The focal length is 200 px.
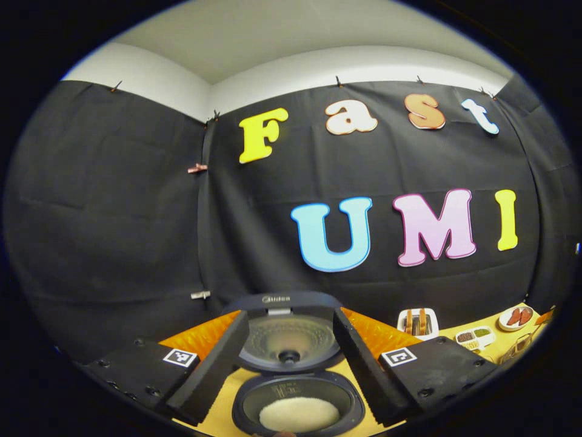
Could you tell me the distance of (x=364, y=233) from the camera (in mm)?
711

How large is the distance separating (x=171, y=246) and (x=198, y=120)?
0.96 meters

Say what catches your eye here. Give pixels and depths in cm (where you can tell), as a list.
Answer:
- white plate (516,317)
- rice cooker (297,401)
- yellow counter (218,419)
- divided dish (474,337)
- toaster (417,323): 38.5 cm

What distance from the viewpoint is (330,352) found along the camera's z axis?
27.3 centimetres

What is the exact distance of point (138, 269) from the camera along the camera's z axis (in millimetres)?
590

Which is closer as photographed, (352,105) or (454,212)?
(454,212)

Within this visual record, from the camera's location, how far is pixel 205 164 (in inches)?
40.17

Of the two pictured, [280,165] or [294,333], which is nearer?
[294,333]

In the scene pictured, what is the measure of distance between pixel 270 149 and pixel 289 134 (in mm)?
127

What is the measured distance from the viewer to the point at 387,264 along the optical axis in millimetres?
657

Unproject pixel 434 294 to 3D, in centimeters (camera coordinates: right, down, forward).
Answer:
(57.0, 33.7, 55.4)

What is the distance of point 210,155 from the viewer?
1029mm

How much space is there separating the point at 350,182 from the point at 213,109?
117.9 centimetres

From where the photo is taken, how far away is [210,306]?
2.738 ft

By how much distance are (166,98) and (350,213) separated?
1.42 meters

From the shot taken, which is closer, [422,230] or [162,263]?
[422,230]

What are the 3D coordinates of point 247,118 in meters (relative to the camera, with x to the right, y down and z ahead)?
(-0.262, -0.676, 0.993)

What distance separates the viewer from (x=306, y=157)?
84.3 cm
